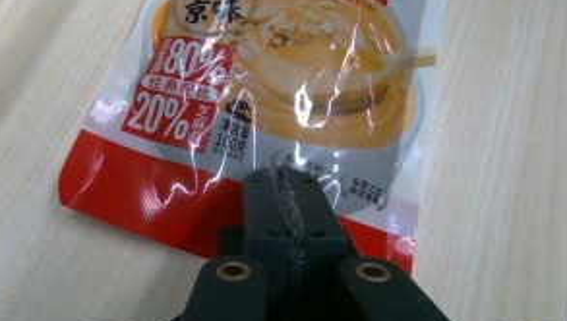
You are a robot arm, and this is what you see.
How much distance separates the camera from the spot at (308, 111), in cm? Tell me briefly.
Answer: Looks like 11.3 cm.
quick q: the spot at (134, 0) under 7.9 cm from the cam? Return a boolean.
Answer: False
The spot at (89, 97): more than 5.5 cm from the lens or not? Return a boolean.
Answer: True
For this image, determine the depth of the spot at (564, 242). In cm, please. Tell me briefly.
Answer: Looks like 13.3 cm.
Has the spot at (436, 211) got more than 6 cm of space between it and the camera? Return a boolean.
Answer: True
